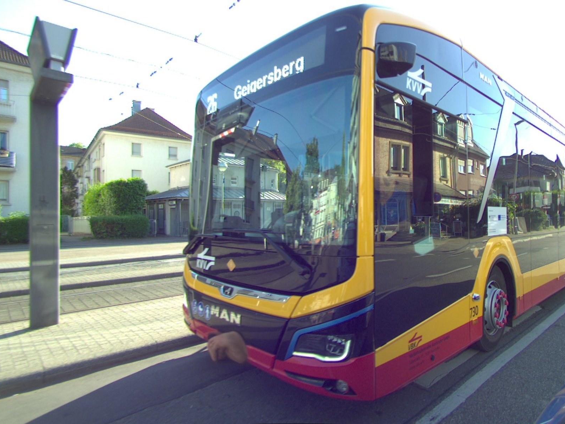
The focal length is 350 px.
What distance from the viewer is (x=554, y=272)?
209 inches

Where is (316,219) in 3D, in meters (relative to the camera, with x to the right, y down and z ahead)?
(0.24, 0.05, 2.51)

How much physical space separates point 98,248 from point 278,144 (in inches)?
610

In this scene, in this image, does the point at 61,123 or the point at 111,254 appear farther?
the point at 111,254

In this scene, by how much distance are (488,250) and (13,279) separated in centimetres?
1005

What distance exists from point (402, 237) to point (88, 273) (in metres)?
8.16

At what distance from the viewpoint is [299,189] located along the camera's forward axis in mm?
3501

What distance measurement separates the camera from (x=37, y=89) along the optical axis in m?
4.11

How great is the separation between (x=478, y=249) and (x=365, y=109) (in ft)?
7.38

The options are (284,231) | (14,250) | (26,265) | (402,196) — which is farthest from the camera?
(14,250)

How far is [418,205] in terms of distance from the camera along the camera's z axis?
3.24 m

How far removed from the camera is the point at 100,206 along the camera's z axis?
82.9 ft

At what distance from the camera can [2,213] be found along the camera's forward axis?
21339 mm

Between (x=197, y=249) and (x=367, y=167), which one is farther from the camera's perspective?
(x=197, y=249)

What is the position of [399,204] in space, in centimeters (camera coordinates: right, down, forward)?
(105, -7, 309)

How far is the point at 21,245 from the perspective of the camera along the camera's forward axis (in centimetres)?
1772

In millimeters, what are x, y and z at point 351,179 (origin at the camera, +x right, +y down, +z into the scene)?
(467, -210, 2328)

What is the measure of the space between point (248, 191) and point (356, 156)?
260cm

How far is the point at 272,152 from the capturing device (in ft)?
15.9

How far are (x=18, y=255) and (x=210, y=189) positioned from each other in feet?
43.6

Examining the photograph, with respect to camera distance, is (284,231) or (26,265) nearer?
(284,231)

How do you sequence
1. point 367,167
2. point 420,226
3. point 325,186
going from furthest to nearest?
point 325,186, point 420,226, point 367,167

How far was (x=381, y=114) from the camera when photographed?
2274 mm
